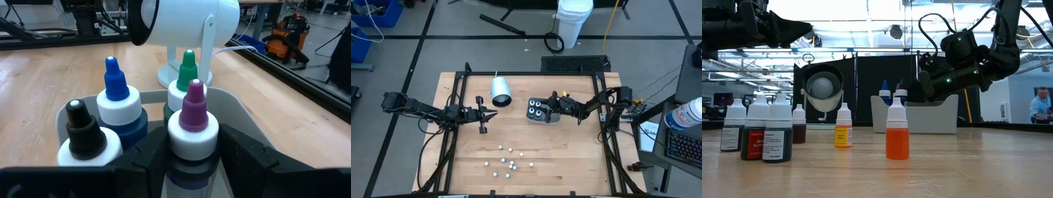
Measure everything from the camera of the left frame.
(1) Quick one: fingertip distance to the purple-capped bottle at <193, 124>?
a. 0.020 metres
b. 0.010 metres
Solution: a
